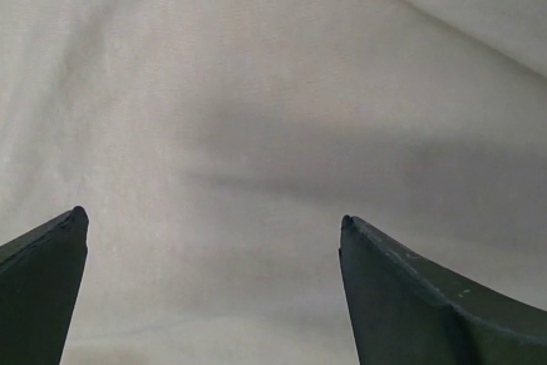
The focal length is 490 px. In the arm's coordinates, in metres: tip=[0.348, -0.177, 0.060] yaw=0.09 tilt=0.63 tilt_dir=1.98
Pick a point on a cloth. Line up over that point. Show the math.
Cloth: at (228, 57)
Spot straight below the gripper: (245, 177)
Error right in the image ≈ -0.007 m
Error up in the image ≈ 0.047 m
Image right, in the arm's axes = (cos(yaw), sin(yaw)) = (cos(0.09), sin(0.09)) = (0.996, 0.090)
Image up, in the arm's axes = (-sin(yaw), cos(yaw)) = (-0.090, 0.996)
Move = error right × image right + error up × image up = -0.007 × (0.996, 0.090) + 0.047 × (-0.090, 0.996) = (-0.011, 0.046) m
New position = tip + move = (0.348, -0.177) + (-0.011, 0.046) = (0.337, -0.131) m
Length of the move = √((-0.011)² + 0.046²) = 0.047 m
Already lined up (within 0.02 m)? 0.047 ≥ 0.02, so no
